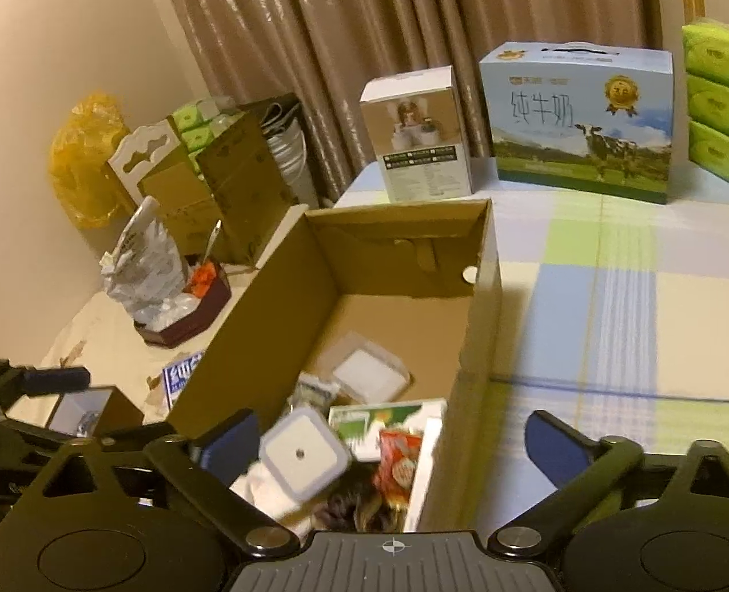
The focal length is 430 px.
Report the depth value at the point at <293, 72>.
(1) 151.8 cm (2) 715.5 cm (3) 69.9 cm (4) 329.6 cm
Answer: 1
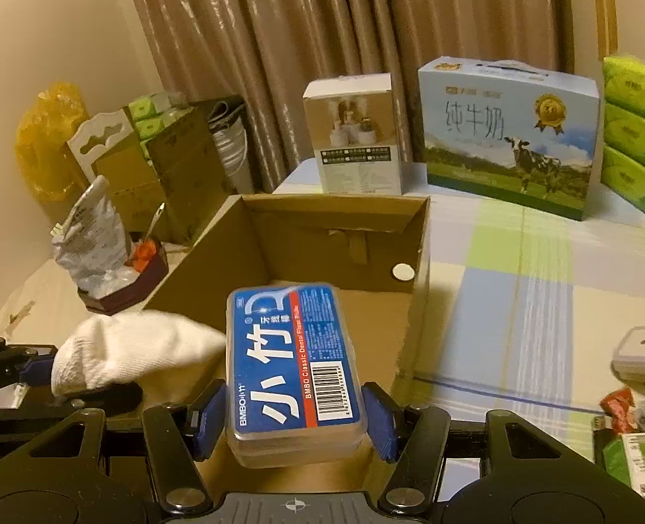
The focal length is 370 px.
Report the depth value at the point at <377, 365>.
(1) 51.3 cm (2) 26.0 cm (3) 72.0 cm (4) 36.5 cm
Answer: 4
